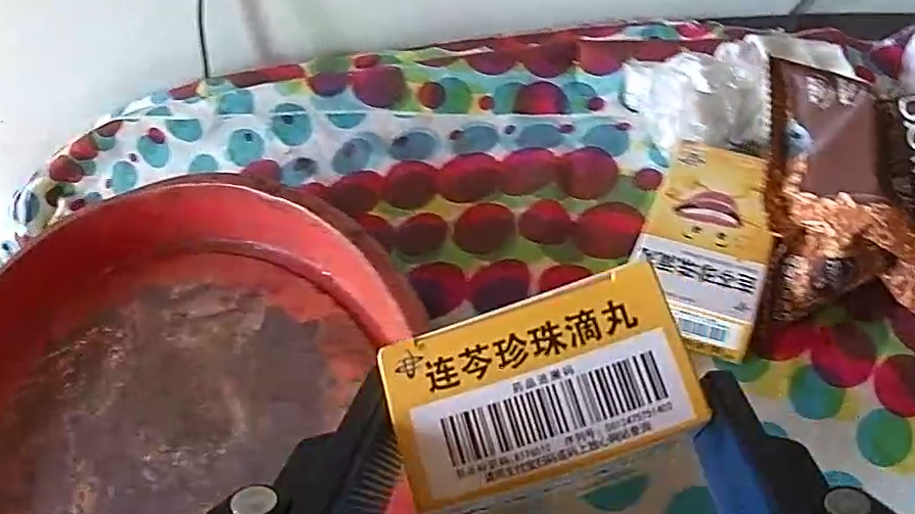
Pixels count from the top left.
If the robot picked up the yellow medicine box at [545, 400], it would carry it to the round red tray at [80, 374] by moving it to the left in the frame.
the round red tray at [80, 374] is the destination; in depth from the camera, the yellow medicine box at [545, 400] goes farther
